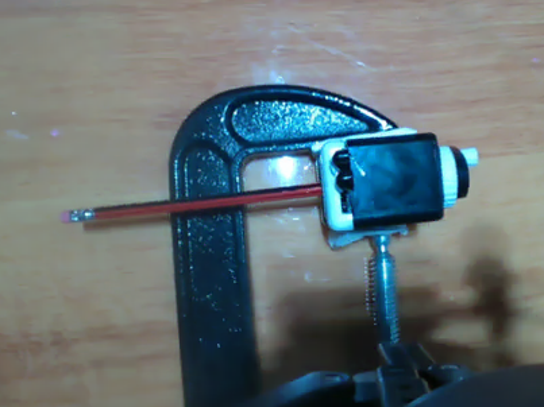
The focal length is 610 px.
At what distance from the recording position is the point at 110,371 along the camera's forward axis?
406 millimetres

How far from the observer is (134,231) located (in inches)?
15.98

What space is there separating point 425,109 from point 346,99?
0.189 ft

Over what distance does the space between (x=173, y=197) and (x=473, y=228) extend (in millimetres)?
197

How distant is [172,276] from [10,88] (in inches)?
6.40

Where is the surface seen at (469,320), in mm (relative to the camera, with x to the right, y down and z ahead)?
(130, 77, 397)

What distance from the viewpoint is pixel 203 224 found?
1.283 feet

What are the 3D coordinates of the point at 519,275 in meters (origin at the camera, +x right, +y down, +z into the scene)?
(0.163, 0.048, 0.397)

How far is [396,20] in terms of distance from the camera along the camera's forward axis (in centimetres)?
40.0

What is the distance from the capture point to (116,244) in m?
0.41

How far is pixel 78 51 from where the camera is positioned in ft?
1.34

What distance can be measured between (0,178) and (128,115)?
0.09 meters

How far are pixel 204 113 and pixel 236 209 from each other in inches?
2.52

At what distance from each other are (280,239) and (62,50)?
18.8 centimetres

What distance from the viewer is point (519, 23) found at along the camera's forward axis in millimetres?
397

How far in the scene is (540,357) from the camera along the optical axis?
1.299 ft

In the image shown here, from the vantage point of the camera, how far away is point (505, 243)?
39.7 cm

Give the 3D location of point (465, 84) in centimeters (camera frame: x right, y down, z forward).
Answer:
(12.7, -7.8, 39.8)
